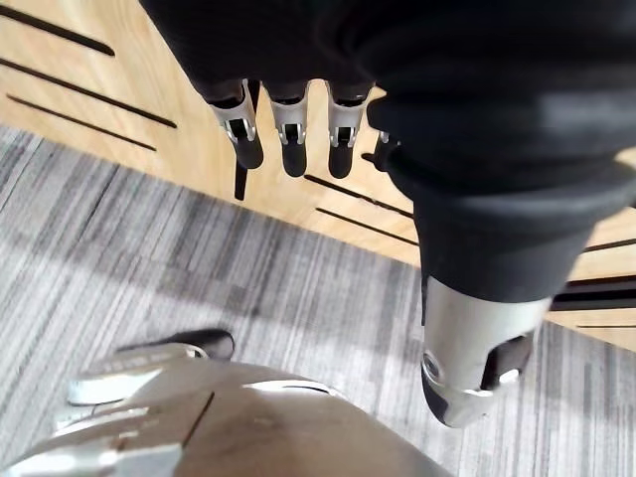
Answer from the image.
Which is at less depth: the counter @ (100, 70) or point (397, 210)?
the counter @ (100, 70)
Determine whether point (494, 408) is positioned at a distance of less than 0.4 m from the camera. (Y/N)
N
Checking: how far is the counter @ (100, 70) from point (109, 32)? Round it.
approximately 0.06 m
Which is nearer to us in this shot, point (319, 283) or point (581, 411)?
point (319, 283)
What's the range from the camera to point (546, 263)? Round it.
approximately 0.07 m
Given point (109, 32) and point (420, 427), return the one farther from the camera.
point (420, 427)
